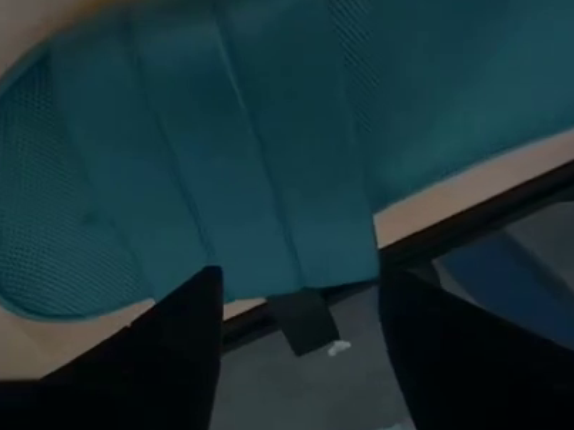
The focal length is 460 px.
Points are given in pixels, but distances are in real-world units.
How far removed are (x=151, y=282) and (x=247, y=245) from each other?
0.04 metres

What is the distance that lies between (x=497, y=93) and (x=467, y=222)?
0.08 m

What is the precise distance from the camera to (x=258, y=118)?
0.14 meters

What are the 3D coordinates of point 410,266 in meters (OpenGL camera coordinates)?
(0.063, -0.026, -0.239)

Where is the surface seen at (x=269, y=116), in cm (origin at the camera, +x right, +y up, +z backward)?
(-0.5, 3.0, -13.8)

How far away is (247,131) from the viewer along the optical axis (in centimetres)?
13.8

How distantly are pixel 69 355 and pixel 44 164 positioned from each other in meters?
0.12

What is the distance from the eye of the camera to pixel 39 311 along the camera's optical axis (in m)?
0.17

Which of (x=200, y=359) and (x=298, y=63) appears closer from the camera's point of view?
(x=200, y=359)

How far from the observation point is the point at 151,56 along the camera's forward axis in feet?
0.41

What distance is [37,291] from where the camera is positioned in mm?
160

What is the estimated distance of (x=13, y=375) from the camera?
0.719 feet

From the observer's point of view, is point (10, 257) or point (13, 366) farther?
point (13, 366)

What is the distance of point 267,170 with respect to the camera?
0.14m

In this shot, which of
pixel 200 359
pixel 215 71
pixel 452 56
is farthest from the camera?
pixel 452 56

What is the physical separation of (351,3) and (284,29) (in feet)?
0.09

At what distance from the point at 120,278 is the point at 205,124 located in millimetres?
68

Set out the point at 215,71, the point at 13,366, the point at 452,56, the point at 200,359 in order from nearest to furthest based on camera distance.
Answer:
the point at 200,359 → the point at 215,71 → the point at 452,56 → the point at 13,366

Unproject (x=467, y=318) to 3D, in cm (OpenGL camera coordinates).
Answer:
(3.0, -1.7, -7.8)

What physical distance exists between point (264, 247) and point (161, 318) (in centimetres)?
8.2

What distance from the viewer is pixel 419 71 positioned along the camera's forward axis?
15.9cm

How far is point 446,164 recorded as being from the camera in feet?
0.59
